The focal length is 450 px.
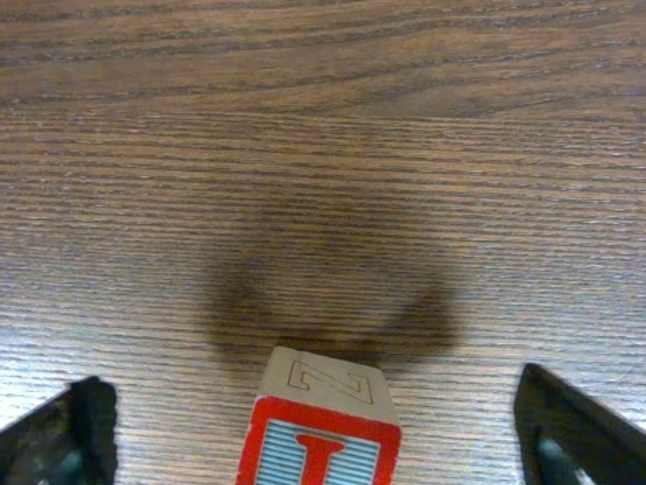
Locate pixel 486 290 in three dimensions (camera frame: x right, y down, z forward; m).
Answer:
(0.042, 0.012, 0.115)

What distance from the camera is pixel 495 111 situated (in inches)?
4.39

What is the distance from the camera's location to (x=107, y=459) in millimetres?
87

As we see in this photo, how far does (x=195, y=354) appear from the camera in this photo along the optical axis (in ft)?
0.39

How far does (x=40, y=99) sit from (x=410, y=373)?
0.398 ft

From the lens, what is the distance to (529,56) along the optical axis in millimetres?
110

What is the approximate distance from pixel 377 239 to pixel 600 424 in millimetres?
59

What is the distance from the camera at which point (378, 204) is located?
0.373 feet

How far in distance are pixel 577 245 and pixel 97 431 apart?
0.383 ft

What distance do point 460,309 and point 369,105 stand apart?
5.7cm

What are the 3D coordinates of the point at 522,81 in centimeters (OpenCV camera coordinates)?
(4.9, -4.0, 11.1)

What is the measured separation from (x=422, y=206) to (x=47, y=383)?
0.369 feet

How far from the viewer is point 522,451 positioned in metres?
0.09

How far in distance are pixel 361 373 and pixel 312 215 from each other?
0.04 meters

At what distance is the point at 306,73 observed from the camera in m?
0.11

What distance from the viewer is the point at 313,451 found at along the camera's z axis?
8.8cm

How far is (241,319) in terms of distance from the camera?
11.6cm

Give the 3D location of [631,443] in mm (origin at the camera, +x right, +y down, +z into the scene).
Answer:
(47, 31, 69)
